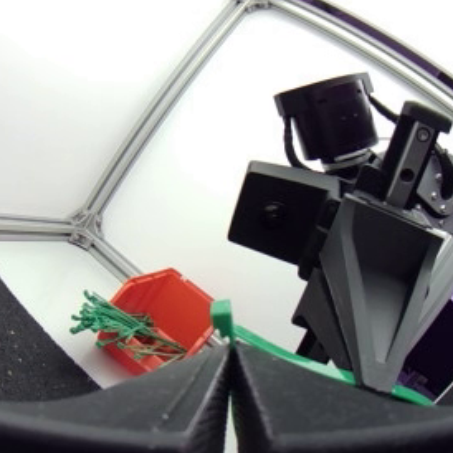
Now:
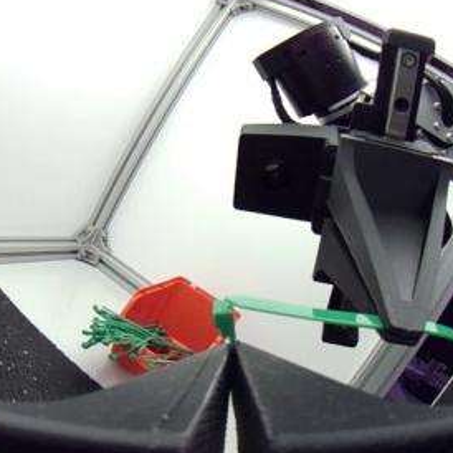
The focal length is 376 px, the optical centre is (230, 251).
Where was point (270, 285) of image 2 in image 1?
[260, 284]
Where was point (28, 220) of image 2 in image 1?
[24, 199]
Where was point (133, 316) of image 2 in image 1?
[122, 304]
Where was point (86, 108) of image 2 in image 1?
[93, 91]
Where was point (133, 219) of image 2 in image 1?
[128, 206]
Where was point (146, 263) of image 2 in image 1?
[138, 252]
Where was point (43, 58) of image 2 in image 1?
[55, 37]
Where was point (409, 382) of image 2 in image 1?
hidden
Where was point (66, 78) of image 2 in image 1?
[76, 59]
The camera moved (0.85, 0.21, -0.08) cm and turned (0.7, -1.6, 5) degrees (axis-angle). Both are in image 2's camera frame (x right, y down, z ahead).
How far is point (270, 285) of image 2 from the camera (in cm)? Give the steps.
In image 1: (260, 284)
Lens distortion: small
Without the rotation = (260, 284) rotated by (-0.7, 1.6, -5) degrees = (274, 286)
Disparity in x = 274 - 270 = 4 px, too small to triangulate
Estimated depth: about 79.5 cm
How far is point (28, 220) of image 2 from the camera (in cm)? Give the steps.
In image 1: (24, 199)
Lens distortion: too large to triangulate
Estimated depth: about 68.4 cm
